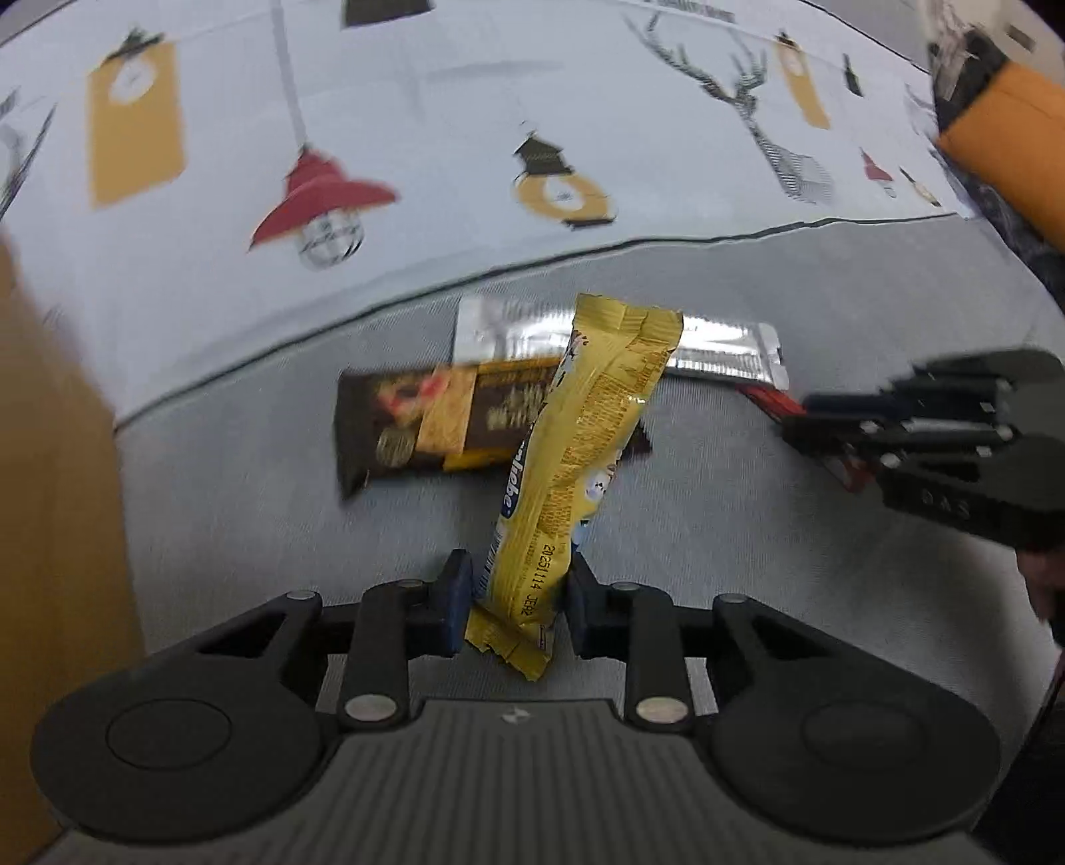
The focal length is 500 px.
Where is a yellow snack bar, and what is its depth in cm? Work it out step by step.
Pixel: (586, 453)
Edge pixels: (513, 460), (603, 495)
Size in the image = sqrt((603 - 513)^2 + (495 - 460)^2) = 97 px
Physical size: about 2.6 cm
Depth = focal length * physical size / size in the image = 500 * 2.6 / 97 = 13.4 cm
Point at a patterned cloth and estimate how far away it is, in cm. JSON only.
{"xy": [433, 134], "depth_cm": 23.4}
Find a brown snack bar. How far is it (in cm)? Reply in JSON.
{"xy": [426, 426], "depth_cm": 17.1}
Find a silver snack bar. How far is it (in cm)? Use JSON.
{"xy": [719, 350], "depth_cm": 21.4}
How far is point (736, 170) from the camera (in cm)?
31.0
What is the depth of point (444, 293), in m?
0.220
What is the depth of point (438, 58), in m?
0.228
